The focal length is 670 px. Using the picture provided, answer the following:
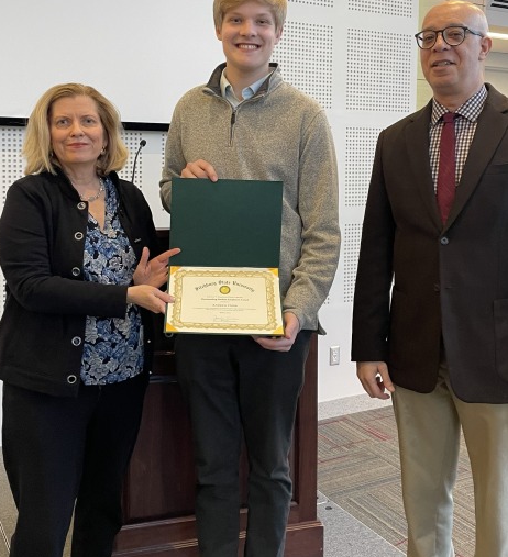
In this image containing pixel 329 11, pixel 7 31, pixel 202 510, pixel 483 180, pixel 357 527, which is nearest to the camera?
pixel 483 180

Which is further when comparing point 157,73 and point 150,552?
point 157,73

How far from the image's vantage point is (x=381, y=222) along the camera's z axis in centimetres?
185

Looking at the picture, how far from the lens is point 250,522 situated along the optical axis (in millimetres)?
1985

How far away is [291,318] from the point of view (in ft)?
5.86

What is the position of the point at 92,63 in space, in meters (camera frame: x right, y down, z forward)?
(-0.86, -1.15, 3.58)

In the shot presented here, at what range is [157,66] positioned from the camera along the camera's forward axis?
3.71 meters

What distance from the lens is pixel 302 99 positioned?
1.91 metres

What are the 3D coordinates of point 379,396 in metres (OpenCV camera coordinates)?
(0.36, 0.33, 1.89)

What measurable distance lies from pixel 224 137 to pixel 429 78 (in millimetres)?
571

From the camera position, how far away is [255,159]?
1.86 m

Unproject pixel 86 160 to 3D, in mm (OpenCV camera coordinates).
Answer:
(-428, -300, 1716)

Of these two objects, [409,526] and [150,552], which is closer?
[409,526]

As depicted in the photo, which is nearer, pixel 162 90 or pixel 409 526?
pixel 409 526

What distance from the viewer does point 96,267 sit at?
5.55 ft

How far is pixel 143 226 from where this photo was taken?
5.99 feet

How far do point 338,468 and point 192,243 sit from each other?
6.74 ft

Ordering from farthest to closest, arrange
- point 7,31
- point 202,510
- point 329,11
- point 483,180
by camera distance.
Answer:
point 329,11 → point 7,31 → point 202,510 → point 483,180

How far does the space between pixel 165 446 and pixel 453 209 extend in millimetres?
1273

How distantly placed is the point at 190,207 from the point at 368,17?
120 inches

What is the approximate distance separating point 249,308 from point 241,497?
979 mm

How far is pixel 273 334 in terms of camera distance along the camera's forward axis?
1700mm

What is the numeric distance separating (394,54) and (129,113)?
1859 mm
